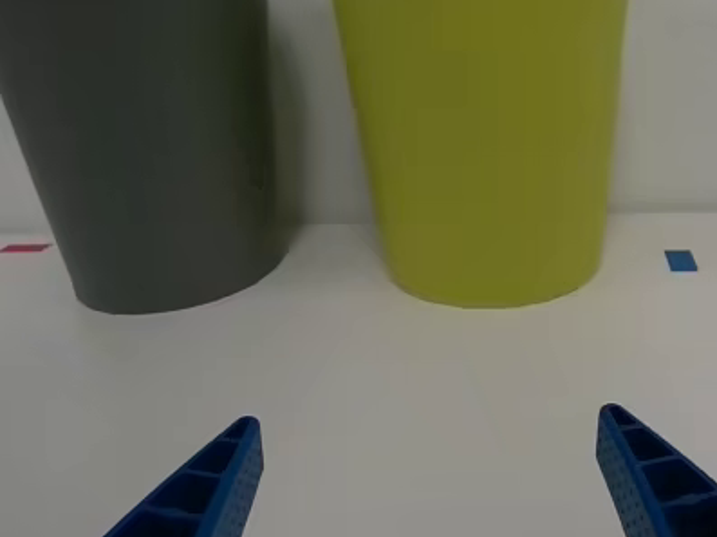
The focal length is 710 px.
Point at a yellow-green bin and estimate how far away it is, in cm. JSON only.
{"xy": [486, 102], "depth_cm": 41.3}
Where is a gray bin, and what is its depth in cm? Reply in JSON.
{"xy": [148, 134], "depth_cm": 44.5}
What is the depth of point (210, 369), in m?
0.421
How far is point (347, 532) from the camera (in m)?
0.289
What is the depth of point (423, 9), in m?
0.394
